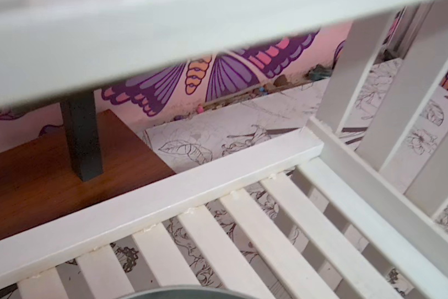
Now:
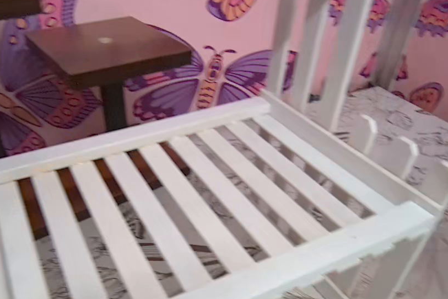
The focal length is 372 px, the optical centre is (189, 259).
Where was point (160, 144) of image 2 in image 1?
[164, 226]
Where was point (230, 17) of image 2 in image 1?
out of view
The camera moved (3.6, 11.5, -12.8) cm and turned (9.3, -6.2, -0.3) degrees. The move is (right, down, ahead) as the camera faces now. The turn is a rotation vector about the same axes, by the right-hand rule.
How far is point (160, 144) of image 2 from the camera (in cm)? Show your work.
Same point in image 1: (164, 226)
Lens distortion: small, but non-square pixels can throw off triangulation
Depth by eye ~ 34.4 cm
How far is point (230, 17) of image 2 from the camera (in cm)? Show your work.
Same point in image 1: out of view, so can't triangulate
Depth by eye ~ 57.7 cm
